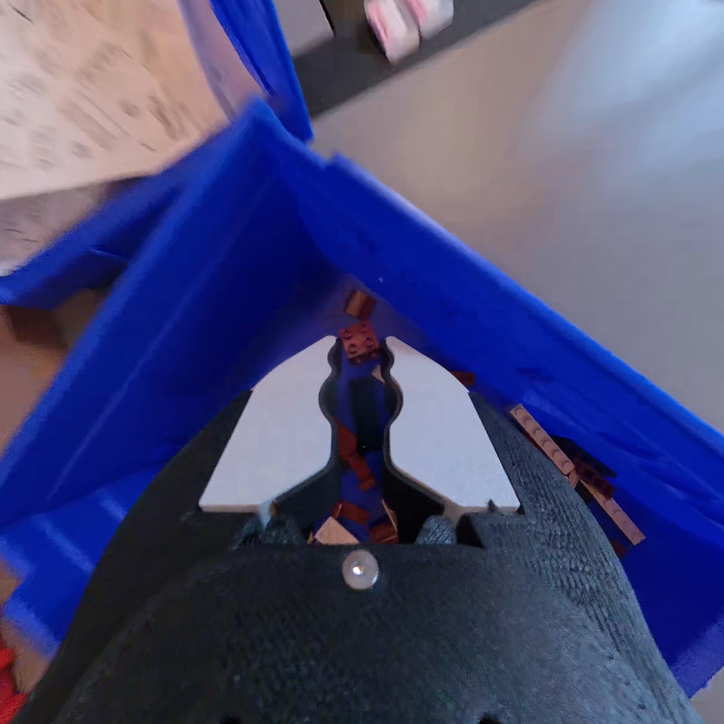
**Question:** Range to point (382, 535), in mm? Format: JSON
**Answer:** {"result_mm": 197}

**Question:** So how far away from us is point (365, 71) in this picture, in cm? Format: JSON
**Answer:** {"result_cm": 19.8}

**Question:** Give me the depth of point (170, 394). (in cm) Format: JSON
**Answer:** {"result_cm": 16.8}

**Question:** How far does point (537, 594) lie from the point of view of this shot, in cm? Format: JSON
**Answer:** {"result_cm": 4.7}

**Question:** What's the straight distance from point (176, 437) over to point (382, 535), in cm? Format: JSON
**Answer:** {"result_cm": 15.1}

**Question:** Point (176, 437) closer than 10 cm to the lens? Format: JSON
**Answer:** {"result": false}

